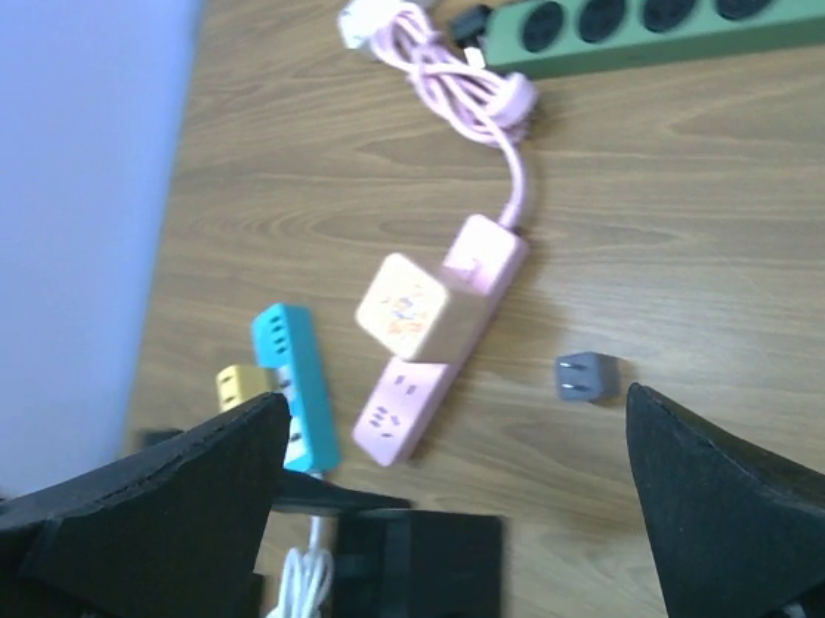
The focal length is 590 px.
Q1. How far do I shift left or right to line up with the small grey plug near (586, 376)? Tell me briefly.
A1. 7.1 centimetres to the right.

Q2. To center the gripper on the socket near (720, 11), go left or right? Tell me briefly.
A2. The answer is right.

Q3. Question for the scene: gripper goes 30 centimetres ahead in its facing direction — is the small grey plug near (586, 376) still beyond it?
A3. no

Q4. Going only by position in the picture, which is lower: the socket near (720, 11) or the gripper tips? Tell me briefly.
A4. The gripper tips are lower in the picture.

